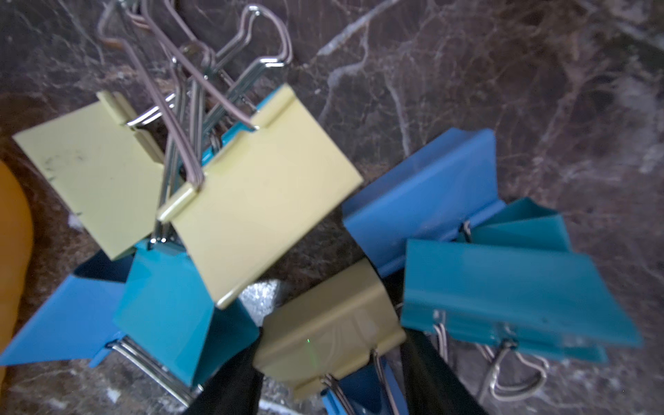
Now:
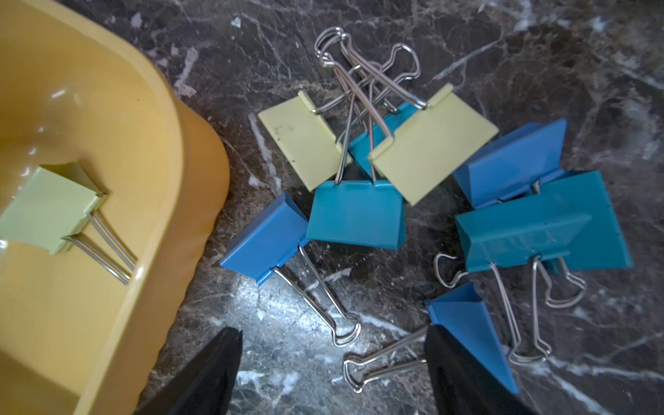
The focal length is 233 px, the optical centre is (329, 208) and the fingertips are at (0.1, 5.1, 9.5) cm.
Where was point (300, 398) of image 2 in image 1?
out of view
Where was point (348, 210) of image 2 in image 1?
[156, 289]
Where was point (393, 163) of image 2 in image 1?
[198, 228]
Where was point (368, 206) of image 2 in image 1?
[179, 291]
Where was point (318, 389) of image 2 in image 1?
out of view
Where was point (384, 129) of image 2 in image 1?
[186, 169]
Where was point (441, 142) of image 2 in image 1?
[277, 192]
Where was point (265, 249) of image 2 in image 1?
[68, 332]
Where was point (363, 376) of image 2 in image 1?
out of view
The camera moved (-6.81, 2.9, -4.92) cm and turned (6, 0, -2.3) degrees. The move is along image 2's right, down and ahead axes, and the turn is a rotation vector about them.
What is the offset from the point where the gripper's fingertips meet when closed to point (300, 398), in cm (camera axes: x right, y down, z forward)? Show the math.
Same point in image 1: out of view, so can't triangulate
Depth by eye ≈ 15.8 cm
Right of the camera ≈ -2.0 cm
Down from the camera ≈ 12.1 cm
From the fingertips = (right, down, depth) - fingertips = (-2.0, 12.1, 15.8) - (0.1, 5.1, 9.5) = (-2.1, 7.0, 6.3) cm
Between the fingers? no
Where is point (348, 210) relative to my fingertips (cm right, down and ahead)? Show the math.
Same point in image 1: (156, 289)
Lens distortion: small
Corrected for the turn = (156, 289) rotated by (-6, 0, 2.3) degrees = (145, 310)
Disparity in x = 145 - 348 = -203 px
Pixels from centre = 145 - 329 = -184 px
Depth = (focal length × move right - pixels from centre × move ahead) / disparity = (233 × (-6.81) - (-184) × (-4.92)) / (-203) = (-1586.73 - 905.28) / (-203) = -2492.01 / (-203) = 12.3 cm
Right of the camera = (x - centre x) × depth / focal length = (348 - 329) × 12.3 / 233 = 1.0 cm
Down from the camera = (y - centre y) × depth / focal length = (210 - 208) × 12.3 / 233 = 0.1 cm
From the fingertips = (right, down, depth) - fingertips = (1.0, 0.1, 12.3) - (0.1, 5.1, 9.5) = (0.9, -5.0, 2.8) cm
Between the fingers? no
